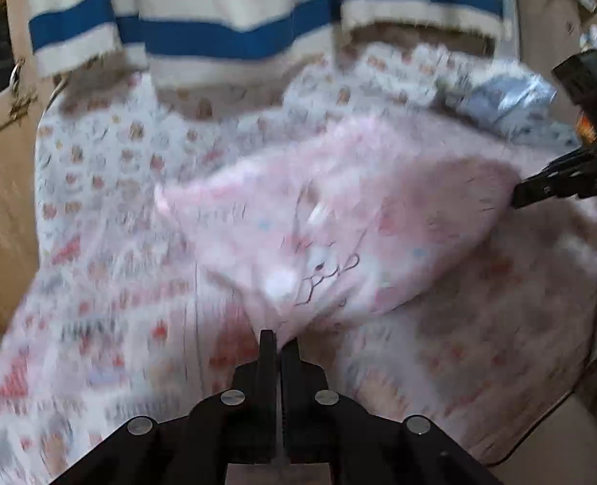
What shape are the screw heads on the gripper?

The screw heads are round.

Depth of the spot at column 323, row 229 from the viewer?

0.19 meters, roughly.

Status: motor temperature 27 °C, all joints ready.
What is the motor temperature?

27 °C

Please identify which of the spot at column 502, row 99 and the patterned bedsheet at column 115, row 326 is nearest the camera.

Going with the patterned bedsheet.

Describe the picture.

Two black grippers are holding up a pink printed cloth over a surface covered with a patterned sheet.

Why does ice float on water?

Ice floats because it is less dense than liquid water.

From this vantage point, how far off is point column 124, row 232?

Depth: 0.26 meters.

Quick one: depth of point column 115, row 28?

Roughly 0.28 meters.

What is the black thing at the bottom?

It is a robotic gripper.

